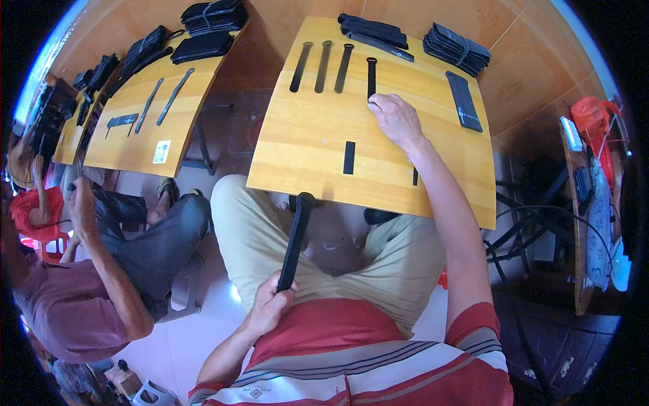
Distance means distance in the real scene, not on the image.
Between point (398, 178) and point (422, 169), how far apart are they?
0.200 ft

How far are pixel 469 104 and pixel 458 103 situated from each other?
4.3cm

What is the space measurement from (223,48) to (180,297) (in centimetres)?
91.1

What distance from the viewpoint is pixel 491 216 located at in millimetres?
396

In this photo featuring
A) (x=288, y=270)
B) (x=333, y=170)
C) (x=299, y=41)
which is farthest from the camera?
(x=299, y=41)

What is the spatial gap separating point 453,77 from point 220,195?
732mm

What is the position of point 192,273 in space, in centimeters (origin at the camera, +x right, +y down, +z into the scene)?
(-53.6, 28.5, 72.8)

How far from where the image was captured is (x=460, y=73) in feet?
1.478

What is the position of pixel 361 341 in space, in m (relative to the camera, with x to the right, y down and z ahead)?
(0.063, 0.207, 0.265)

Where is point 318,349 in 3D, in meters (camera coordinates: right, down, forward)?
(-0.002, 0.217, 0.262)

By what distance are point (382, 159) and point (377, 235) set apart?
13.99 inches

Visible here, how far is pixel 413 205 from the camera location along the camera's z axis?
39.3cm

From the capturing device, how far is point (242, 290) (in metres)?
0.406

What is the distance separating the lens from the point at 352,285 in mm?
449

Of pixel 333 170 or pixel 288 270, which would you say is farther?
pixel 333 170

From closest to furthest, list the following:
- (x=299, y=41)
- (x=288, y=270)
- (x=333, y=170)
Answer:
(x=288, y=270), (x=333, y=170), (x=299, y=41)

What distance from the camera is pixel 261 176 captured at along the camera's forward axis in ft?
1.280

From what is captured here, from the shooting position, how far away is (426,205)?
0.393 meters

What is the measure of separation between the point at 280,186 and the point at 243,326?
0.267 m

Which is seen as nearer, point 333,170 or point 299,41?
point 333,170

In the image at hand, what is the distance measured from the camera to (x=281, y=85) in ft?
1.371

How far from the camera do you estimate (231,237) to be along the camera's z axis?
0.405 meters
